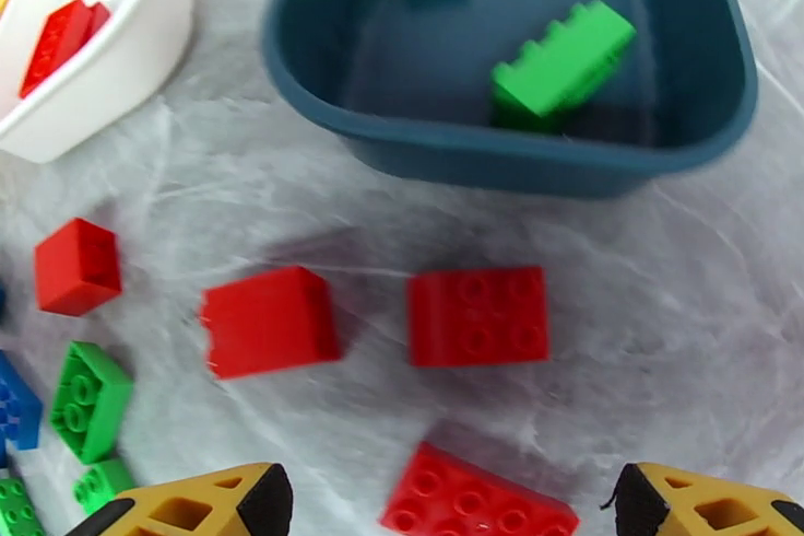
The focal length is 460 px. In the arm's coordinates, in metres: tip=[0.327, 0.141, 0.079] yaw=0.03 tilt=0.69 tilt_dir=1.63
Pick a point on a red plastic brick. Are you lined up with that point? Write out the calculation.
Red plastic brick: pixel (457, 508)
Spot straight below the gripper: (459, 438)
Error right in the picture ≈ -0.001 m
Error up in the picture ≈ -0.021 m
Picture right, in the arm's axes = (cos(yaw), sin(yaw)) = (cos(0.03), sin(0.03)) = (1.000, 0.030)
Picture up, in the arm's axes = (-sin(yaw), cos(yaw)) = (-0.030, 1.000)
Move = error right * picture right + error up * picture up = -0.001 * (1.000, 0.030) + (-0.021) * (-0.030, 1.000) = (0.000, -0.021) m
New position = tip + move = (0.327, 0.141) + (0.000, -0.021) = (0.327, 0.120) m
Distance to move = sqrt(0.000^2 + (-0.021)^2) = 0.021 m
Lined up (within 0.02 m)? 0.021 >= 0.02, so no
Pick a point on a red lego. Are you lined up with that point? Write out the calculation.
Red lego: pixel (268, 321)
Spot straight below the gripper: (459, 438)
Error right in the picture ≈ -0.060 m
Error up in the picture ≈ 0.041 m
Picture right, in the arm's axes = (cos(yaw), sin(yaw)) = (cos(0.03), sin(0.03)) = (1.000, 0.030)
Picture up, in the arm's axes = (-sin(yaw), cos(yaw)) = (-0.030, 1.000)
Move = error right * picture right + error up * picture up = -0.060 * (1.000, 0.030) + 0.041 * (-0.030, 1.000) = (-0.061, 0.039) m
New position = tip + move = (0.327, 0.141) + (-0.061, 0.039) = (0.266, 0.180) m
Distance to move = sqrt((-0.061)^2 + 0.039^2) = 0.072 m
Lined up (within 0.02 m)? 0.072 >= 0.02, so no
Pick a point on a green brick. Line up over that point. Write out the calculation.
Green brick: pixel (95, 388)
Spot straight below the gripper: (459, 438)
Error right in the picture ≈ -0.158 m
Error up in the picture ≈ 0.008 m
Picture right, in the arm's axes = (cos(yaw), sin(yaw)) = (cos(0.03), sin(0.03)) = (1.000, 0.030)
Picture up, in the arm's axes = (-sin(yaw), cos(yaw)) = (-0.030, 1.000)
Move = error right * picture right + error up * picture up = -0.158 * (1.000, 0.030) + 0.008 * (-0.030, 1.000) = (-0.158, 0.003) m
New position = tip + move = (0.327, 0.141) + (-0.158, 0.003) = (0.169, 0.144) m
Distance to move = sqrt((-0.158)^2 + 0.003^2) = 0.158 m
Lined up before the move (within 0.02 m)? 0.158 >= 0.02, so no
